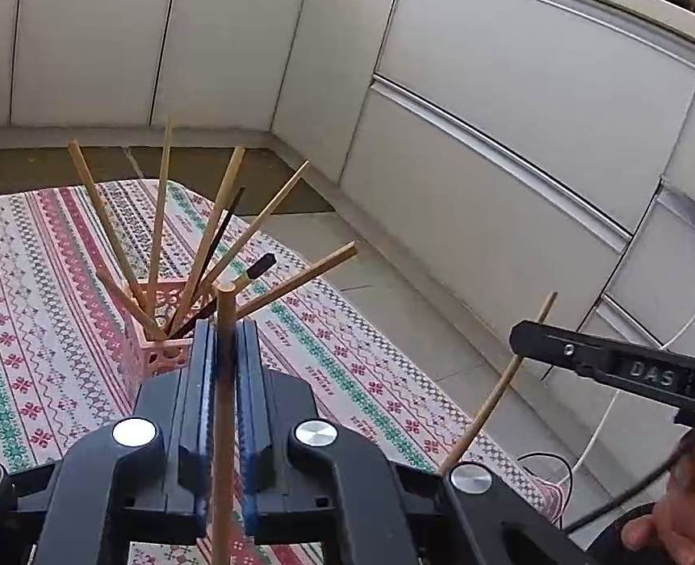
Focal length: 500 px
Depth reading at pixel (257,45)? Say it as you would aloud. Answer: one hundred thirty-three centimetres
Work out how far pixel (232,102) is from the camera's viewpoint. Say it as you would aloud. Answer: one hundred forty-one centimetres
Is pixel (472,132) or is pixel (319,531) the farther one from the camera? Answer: pixel (472,132)
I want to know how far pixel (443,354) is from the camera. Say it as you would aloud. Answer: one hundred five centimetres
